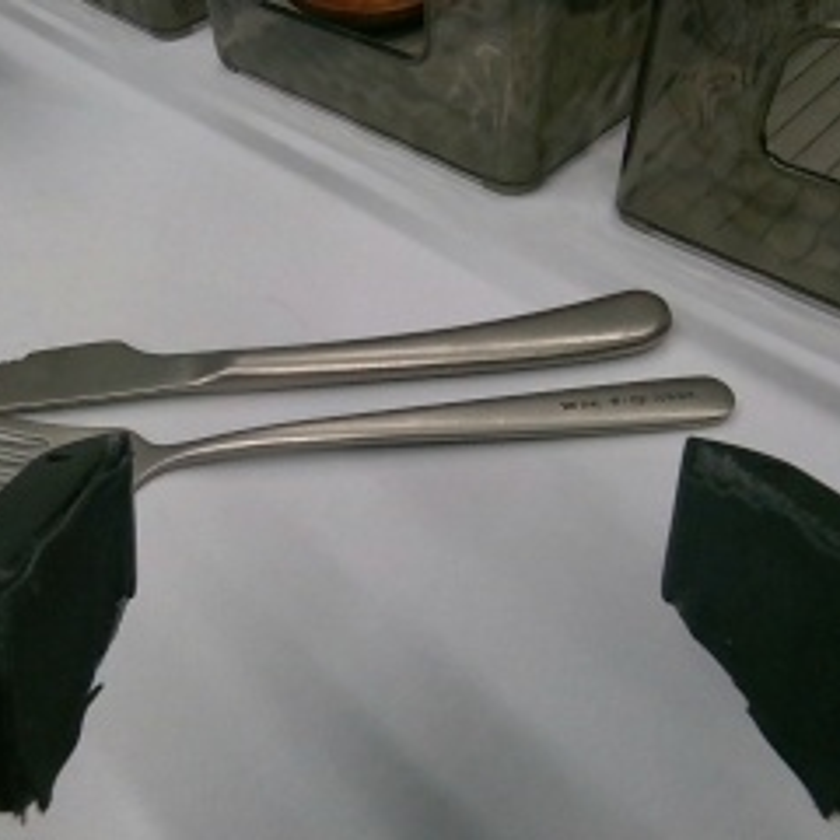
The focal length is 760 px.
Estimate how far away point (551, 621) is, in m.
0.14
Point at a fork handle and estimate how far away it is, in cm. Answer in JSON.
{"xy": [663, 404], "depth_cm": 16.7}
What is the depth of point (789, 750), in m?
0.08
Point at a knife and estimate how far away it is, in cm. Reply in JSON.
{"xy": [82, 376], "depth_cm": 19.3}
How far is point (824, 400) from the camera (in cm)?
16.6
